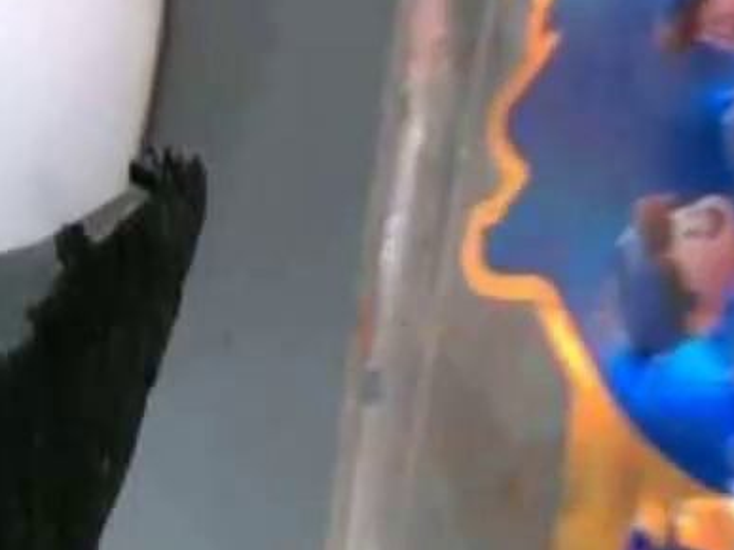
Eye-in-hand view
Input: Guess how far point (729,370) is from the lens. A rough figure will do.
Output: 11 centimetres
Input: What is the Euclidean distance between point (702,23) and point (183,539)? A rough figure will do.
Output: 17 centimetres
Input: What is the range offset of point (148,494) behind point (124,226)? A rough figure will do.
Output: 15 centimetres
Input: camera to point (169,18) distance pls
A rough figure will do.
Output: 30 centimetres
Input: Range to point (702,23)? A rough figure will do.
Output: 12 centimetres
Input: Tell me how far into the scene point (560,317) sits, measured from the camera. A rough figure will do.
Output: 12 centimetres
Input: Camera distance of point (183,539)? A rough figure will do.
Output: 25 centimetres
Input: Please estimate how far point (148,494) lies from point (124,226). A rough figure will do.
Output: 16 centimetres
